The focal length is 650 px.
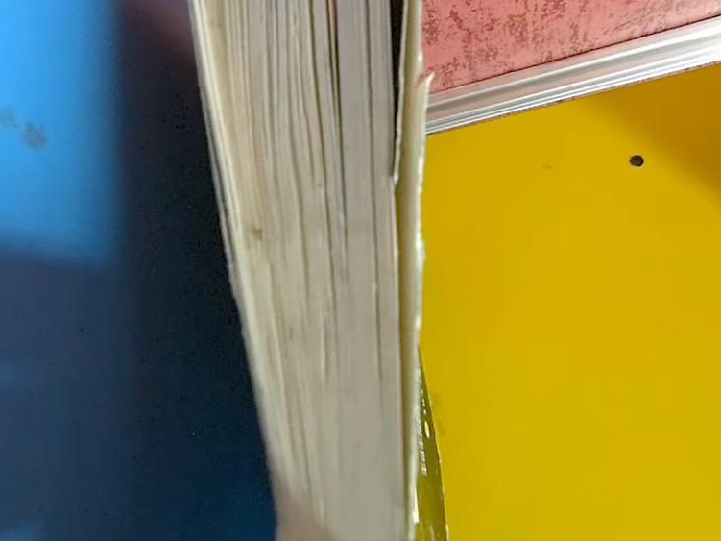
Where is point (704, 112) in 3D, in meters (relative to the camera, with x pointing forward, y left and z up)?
(0.284, -0.150, 0.065)

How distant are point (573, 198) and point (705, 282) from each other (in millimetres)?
61

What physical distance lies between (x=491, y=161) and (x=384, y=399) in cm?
23.7

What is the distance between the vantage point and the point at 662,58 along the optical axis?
696 millimetres

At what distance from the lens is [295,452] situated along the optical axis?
0.289 ft

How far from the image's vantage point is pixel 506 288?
0.292 metres

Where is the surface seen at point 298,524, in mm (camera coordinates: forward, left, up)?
(87, 8, -30)

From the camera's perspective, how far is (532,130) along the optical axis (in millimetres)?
305

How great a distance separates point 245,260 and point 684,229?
0.239 metres

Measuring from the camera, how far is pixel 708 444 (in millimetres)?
256

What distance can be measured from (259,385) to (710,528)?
0.224 meters

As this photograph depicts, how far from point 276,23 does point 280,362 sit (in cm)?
4.5

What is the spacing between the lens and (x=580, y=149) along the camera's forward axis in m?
0.296

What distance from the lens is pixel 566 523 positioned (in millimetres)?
262

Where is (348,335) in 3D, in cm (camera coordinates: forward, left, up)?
(8.8, 0.2, -0.8)

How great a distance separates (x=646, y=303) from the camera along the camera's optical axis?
273 millimetres

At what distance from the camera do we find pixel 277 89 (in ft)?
0.301

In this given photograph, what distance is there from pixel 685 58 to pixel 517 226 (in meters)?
0.519
